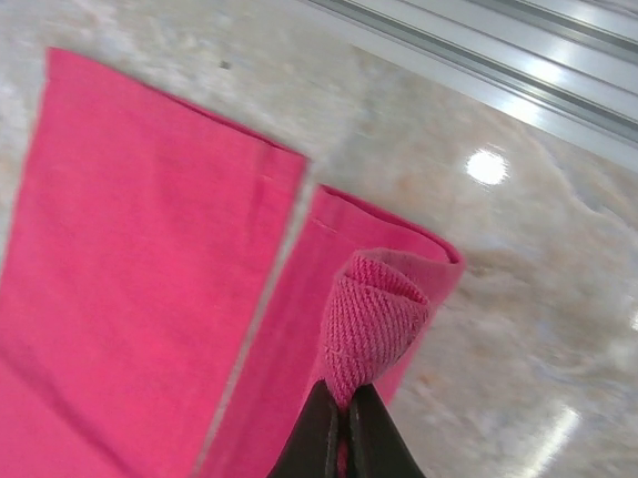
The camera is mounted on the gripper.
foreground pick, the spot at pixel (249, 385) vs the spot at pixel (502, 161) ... The spot at pixel (502, 161)
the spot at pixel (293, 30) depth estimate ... 225 millimetres
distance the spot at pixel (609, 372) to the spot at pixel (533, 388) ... 30 millimetres
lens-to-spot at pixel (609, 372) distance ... 170 millimetres
